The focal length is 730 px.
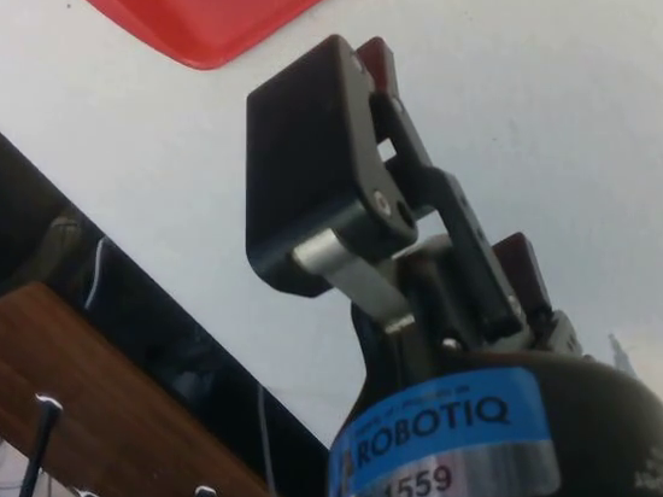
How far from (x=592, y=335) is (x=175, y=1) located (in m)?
0.420

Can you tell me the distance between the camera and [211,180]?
0.623m

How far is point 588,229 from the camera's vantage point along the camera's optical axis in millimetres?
545

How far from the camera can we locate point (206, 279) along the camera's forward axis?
0.711m

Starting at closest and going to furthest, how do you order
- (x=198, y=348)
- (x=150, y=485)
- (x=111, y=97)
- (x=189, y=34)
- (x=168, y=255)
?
1. (x=189, y=34)
2. (x=111, y=97)
3. (x=168, y=255)
4. (x=150, y=485)
5. (x=198, y=348)

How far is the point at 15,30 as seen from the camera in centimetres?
57.9

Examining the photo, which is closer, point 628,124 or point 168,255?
point 628,124

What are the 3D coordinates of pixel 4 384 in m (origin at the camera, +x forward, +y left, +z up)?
(1.041, 0.456, -0.190)

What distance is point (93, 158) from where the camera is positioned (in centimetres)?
64.7

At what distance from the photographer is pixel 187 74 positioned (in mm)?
558

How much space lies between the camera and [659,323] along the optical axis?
58.4 cm

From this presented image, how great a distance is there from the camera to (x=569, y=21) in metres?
0.449

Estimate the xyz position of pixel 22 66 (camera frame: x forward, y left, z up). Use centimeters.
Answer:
(60.1, 24.7, 14.5)

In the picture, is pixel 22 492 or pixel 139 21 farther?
pixel 22 492

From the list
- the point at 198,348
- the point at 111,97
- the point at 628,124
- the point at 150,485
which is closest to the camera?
the point at 628,124

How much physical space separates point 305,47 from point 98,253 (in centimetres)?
109.3

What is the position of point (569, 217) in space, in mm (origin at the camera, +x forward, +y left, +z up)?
(543, -177, 23)

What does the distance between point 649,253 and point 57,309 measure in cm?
66.0

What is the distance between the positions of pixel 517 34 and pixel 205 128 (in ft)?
0.831

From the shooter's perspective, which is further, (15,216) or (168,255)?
(15,216)

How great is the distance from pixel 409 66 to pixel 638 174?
0.173 m

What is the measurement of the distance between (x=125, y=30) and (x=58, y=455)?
0.809 meters

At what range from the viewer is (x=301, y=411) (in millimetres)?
816
